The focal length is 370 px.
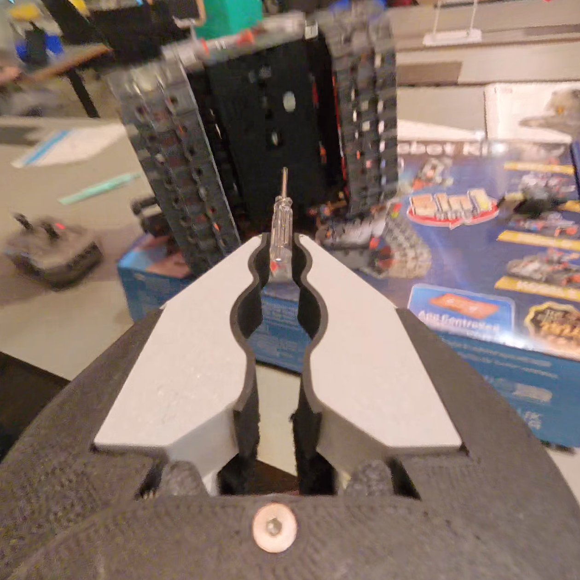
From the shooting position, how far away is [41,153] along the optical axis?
99.9cm

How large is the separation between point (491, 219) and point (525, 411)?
0.406 feet

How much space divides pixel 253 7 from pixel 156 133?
8.840ft

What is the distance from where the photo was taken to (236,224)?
247 mm

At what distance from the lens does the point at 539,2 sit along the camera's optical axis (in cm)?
175.6

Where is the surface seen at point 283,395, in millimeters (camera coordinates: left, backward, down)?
(5, -256, 70)

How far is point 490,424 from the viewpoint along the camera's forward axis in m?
0.07

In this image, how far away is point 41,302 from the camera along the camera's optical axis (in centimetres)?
35.9

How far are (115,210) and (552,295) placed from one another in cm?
45.7

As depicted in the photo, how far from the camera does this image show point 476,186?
0.28 metres

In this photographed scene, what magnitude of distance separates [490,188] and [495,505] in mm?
272

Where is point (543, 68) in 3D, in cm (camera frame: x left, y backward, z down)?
(-37.3, -54.5, -33.2)

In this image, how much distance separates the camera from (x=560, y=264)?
0.723 ft

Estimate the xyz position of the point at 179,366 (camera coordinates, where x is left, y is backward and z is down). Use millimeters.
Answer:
(24, -78, 16)

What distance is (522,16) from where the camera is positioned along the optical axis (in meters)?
1.65

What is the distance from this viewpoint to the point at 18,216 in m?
0.37

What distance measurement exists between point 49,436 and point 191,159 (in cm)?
16.6
